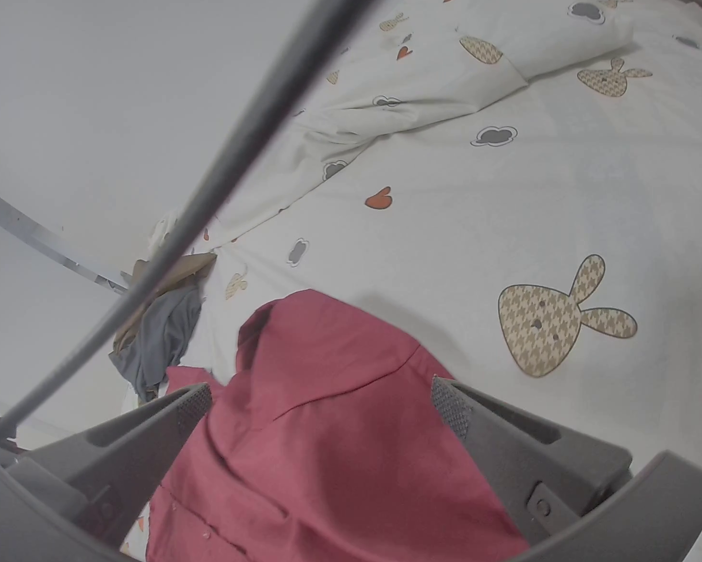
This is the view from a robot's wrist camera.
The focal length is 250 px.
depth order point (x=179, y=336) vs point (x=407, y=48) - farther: Point (x=179, y=336).
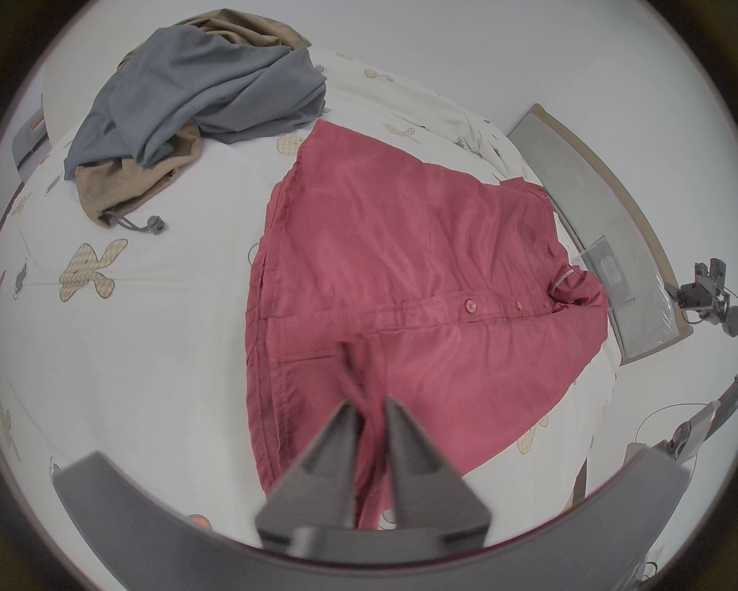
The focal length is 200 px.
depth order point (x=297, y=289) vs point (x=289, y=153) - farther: Point (x=289, y=153).
